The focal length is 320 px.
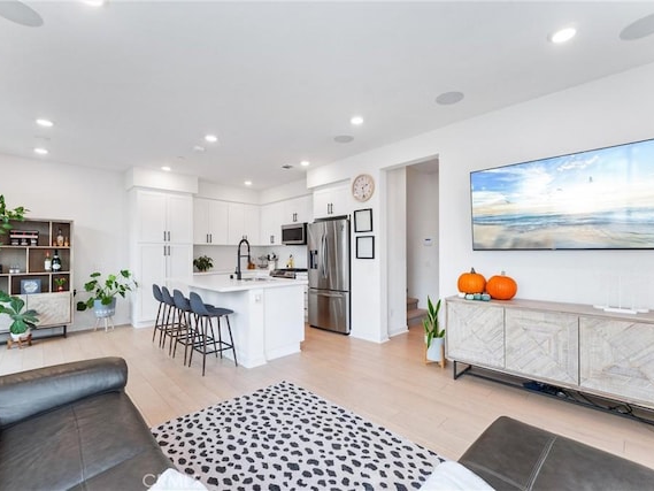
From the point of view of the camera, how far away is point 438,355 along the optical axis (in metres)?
3.62

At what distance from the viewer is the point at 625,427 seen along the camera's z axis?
2.34 metres

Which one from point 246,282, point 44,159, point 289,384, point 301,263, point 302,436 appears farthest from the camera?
point 301,263

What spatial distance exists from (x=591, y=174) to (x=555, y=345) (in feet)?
4.88

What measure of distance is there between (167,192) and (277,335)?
3.76 meters

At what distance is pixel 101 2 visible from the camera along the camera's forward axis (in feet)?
6.33

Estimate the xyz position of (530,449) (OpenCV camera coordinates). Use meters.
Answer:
(0.93, 0.93, 1.43)

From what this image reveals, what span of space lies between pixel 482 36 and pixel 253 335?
358cm

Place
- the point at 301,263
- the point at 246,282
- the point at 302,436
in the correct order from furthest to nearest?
the point at 301,263 > the point at 246,282 > the point at 302,436

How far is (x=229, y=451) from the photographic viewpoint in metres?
2.16

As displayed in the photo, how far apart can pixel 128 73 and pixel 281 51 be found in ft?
4.41

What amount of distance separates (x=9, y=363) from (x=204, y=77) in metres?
4.29

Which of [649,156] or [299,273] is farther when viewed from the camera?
[299,273]

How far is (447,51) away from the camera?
2.38 m

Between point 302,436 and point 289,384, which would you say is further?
point 289,384

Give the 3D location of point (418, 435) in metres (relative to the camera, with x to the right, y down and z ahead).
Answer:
(0.68, 1.40, 2.31)

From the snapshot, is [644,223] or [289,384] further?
[289,384]

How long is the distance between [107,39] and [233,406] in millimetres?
2972

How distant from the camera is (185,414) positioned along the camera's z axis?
8.72 feet

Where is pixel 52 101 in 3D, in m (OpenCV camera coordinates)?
(-2.71, -1.42, 3.21)

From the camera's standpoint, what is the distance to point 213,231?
6986 millimetres

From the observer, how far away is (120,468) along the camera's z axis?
1.31 meters

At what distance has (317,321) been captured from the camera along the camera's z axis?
5592 mm
